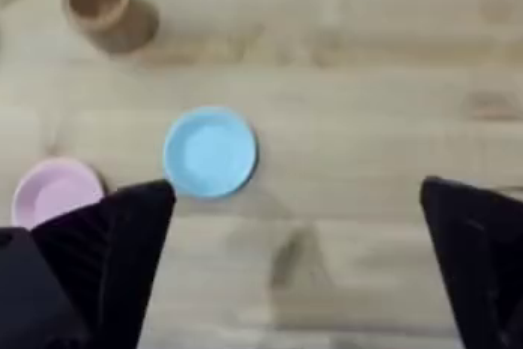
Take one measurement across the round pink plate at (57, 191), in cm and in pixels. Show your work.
Real size: about 7.3 cm
Edge pixels: (12, 204), (94, 171)
Apparent size = sqrt((94 - 12)^2 + (204 - 171)^2) = 88 px
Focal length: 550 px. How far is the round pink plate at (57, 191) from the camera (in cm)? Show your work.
Depth = focal length * real size / apparent size = 550 * 7.3 / 88 = 45.6 cm
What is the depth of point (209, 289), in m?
0.448
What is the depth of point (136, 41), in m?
0.487
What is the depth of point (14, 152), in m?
0.484
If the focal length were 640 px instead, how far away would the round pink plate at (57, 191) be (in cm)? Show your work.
Depth = focal length * real size / apparent size = 640 * 7.3 / 88 = 53.1 cm
